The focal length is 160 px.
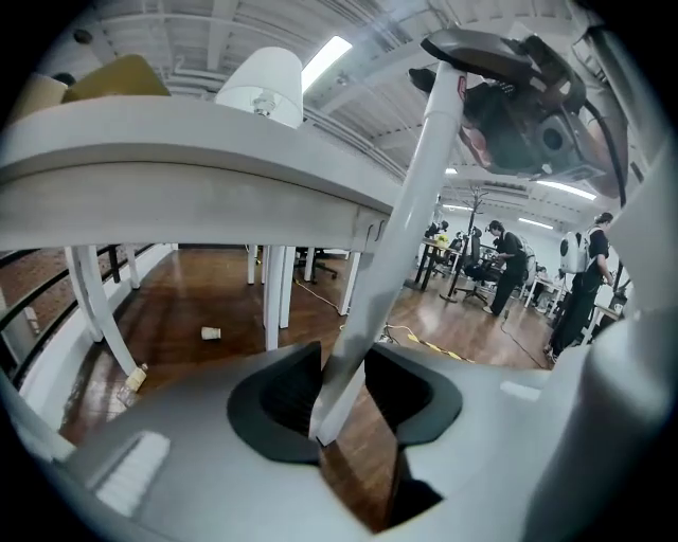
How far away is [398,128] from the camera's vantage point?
8.980 feet

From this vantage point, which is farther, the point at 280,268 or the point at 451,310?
the point at 451,310

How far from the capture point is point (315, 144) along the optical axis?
7.9 cm

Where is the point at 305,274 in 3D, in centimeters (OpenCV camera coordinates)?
(-40.8, 10.6, 188.6)

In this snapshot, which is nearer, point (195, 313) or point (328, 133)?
point (195, 313)

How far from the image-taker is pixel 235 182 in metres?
0.077

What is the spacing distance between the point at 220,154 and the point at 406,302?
6.695 feet

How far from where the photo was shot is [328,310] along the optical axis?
134.8 cm

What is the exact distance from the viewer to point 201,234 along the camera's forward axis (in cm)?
8.0

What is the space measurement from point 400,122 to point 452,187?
10.177 ft

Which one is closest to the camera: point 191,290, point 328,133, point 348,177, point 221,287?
point 348,177

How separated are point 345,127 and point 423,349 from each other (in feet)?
12.480

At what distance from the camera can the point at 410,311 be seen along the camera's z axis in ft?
5.268

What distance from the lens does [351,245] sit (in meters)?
0.163

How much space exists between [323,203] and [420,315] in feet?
5.789

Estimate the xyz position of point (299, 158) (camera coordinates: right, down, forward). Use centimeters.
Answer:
(-2.2, -5.9, 7.7)

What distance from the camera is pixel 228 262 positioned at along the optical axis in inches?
74.23

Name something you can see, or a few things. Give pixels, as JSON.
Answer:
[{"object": "slanting white pole", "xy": [397, 244]}]
